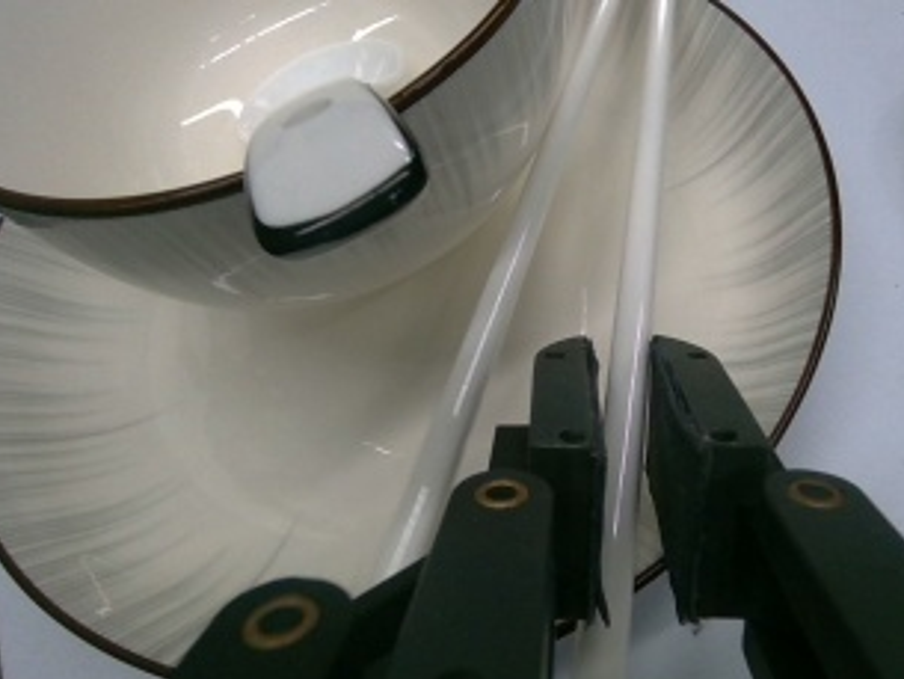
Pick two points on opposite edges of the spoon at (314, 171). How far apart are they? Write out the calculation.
Physical size: about 1.7 cm
Edge pixels: (250, 204), (404, 127)
Apparent size = sqrt((404 - 250)^2 + (204 - 127)^2) = 172 px
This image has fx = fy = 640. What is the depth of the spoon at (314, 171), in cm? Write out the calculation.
Depth = focal length * physical size / apparent size = 640 * 1.7 / 172 = 6.3 cm
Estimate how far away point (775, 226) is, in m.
0.130
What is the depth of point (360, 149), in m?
0.063
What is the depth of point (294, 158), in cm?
6.5
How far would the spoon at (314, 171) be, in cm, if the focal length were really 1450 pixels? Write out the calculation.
Depth = focal length * physical size / apparent size = 1450 * 1.7 / 172 = 14.3 cm
